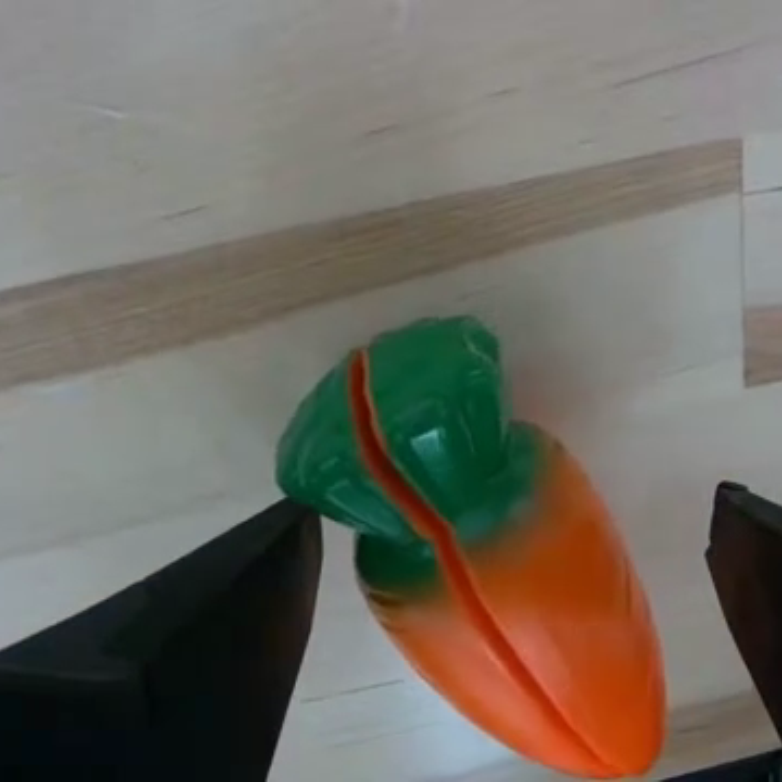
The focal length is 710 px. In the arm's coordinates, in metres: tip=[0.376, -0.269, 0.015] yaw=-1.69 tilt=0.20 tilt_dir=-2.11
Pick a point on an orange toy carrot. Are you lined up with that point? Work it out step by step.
Orange toy carrot: at (502, 598)
Where the gripper would land: (510, 521)
Gap right in the image ≈ -0.006 m
Gap up in the image ≈ 0.000 m
Image right, in the arm's axes = (cos(yaw), sin(yaw)) = (cos(-1.69), sin(-1.69)) = (-0.119, -0.993)
Image up, in the arm's axes = (-sin(yaw), cos(yaw)) = (0.993, -0.119)
Move = gap right · image right + gap up · image up = -0.006 · (-0.119, -0.993) + 0.000 · (0.993, -0.119) = (0.001, 0.006) m
Target = tip + move = (0.376, -0.269) + (0.001, 0.006) = (0.377, -0.263) m
Length of the move = √(0.001² + 0.006²) = 0.006 m
Lined up (within 0.02 m)? 0.006 < 0.02, so yes
